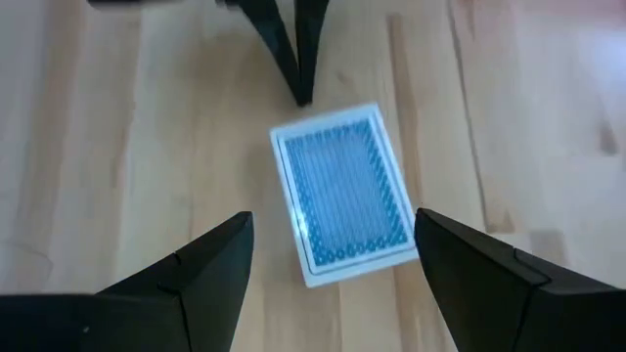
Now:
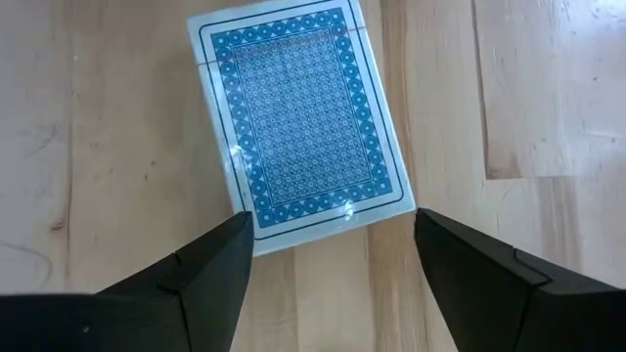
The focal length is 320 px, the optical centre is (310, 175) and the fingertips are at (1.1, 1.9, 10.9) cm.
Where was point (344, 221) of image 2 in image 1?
[375, 262]
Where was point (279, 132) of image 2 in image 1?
[329, 201]
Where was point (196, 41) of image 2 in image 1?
[277, 144]
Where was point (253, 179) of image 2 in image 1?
[311, 233]
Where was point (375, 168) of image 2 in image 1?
[394, 225]
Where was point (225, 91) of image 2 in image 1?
[293, 174]
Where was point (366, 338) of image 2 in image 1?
out of view
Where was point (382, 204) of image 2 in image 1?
[402, 251]
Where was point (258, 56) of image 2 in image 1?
[314, 151]
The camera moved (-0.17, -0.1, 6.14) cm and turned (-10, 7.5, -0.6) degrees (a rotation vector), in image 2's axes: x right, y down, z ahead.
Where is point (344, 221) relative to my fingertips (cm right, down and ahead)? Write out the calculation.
Match in image 1: (375, 262)
Lens distortion: small
Corrected for the turn = (375, 262) rotated by (10, -7.5, 0.6) degrees = (330, 204)
Parallax in y = 204 − 221 = -17 px
Pixels from centre = 204 − 175 = 29 px
Depth = (focal length × move down − pixels from centre × move ahead) ÷ parallax = (320 × (-0.1) − 29 × 6.14) ÷ (-17) = (-32 − 178.06) ÷ (-17) = -210.06 ÷ (-17) = 12.4 cm
Right of the camera = (x − centre x) × depth ÷ focal length = (344 − 310) × 12.4 ÷ 320 = 1.3 cm
Down from the camera = (y − centre y) × depth ÷ focal length = (221 − 175) × 12.4 ÷ 320 = 1.8 cm
From the fingertips = (right, down, depth) − fingertips = (1.3, 1.8, 12.4) − (1.1, 1.9, 10.9) = (0.2, -0.1, 1.5) cm
Is that point where the fingertips would close? maybe
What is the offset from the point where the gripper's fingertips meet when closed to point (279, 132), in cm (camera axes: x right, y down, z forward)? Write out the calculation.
Match in image 1: (329, 201)
Lens distortion: small
Corrected for the turn = (329, 201) rotated by (10, -7.5, 0.6) degrees = (287, 145)
Parallax in y = 145 − 132 = 13 px
Pixels from centre = 145 − 175 = -30 px
Depth = (focal length × move down − pixels from centre × move ahead) ÷ parallax = (320 × (-0.1) − (-30) × 6.14) ÷ 13 = (-32 − (-184.2)) ÷ 13 = 152.2 ÷ 13 = 11.7 cm
Right of the camera = (x − centre x) × depth ÷ focal length = (279 − 310) × 11.7 ÷ 320 = -1.1 cm
Down from the camera = (y − centre y) × depth ÷ focal length = (132 − 175) × 11.7 ÷ 320 = -1.6 cm
From the fingertips = (right, down, depth) − fingertips = (-1.1, -1.6, 11.7) − (1.1, 1.9, 10.9) = (-2.2, -3.5, 0.8) cm
Is that point where the fingertips would close? no
